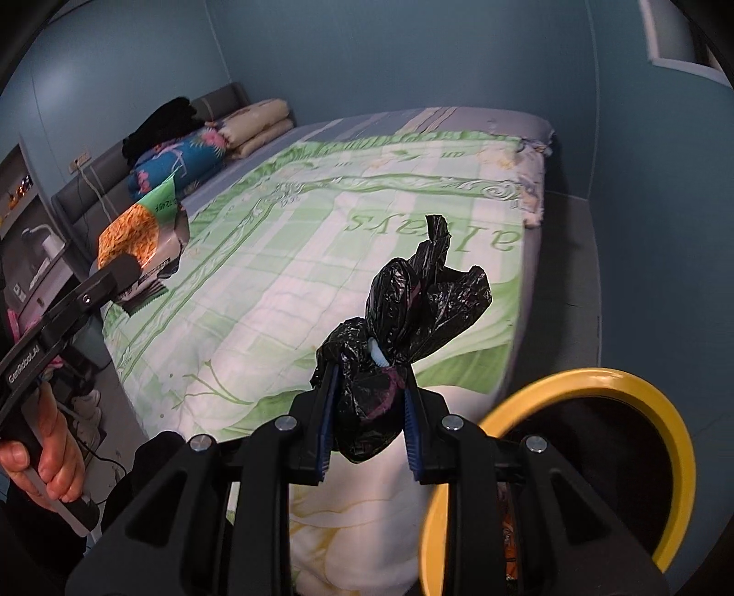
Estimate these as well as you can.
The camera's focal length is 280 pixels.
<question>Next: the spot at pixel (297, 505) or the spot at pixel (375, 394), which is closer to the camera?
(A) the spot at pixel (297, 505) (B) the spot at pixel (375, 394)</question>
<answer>B</answer>
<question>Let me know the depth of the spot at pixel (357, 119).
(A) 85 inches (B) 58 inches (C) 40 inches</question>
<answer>B</answer>
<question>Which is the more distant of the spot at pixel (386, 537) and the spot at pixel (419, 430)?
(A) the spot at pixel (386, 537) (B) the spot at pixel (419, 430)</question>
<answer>A</answer>
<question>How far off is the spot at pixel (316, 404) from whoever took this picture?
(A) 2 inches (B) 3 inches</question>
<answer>B</answer>
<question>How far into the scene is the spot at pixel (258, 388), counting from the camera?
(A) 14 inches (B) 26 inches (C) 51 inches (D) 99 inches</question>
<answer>A</answer>
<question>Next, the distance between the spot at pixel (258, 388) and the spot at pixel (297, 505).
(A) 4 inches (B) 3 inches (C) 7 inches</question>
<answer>C</answer>
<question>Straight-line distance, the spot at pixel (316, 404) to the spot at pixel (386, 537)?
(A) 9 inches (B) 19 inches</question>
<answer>A</answer>
